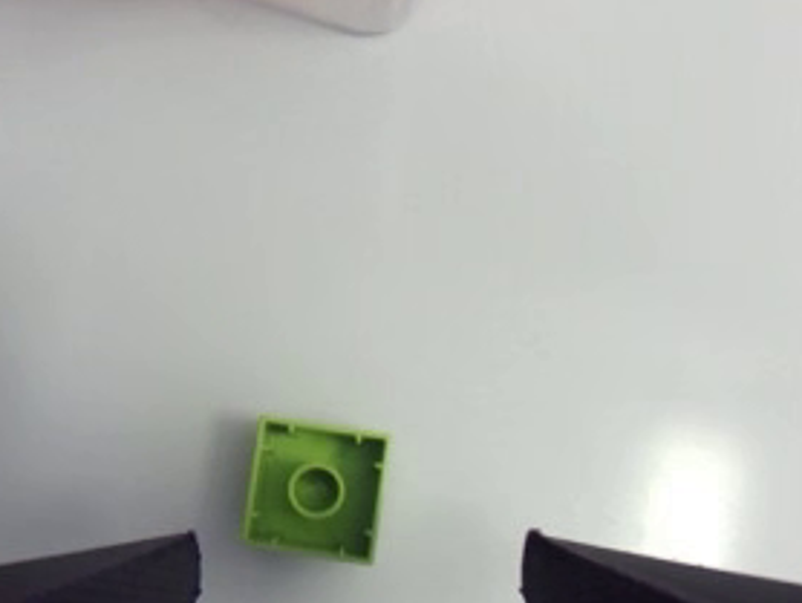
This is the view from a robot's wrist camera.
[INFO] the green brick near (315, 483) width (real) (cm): 3.1
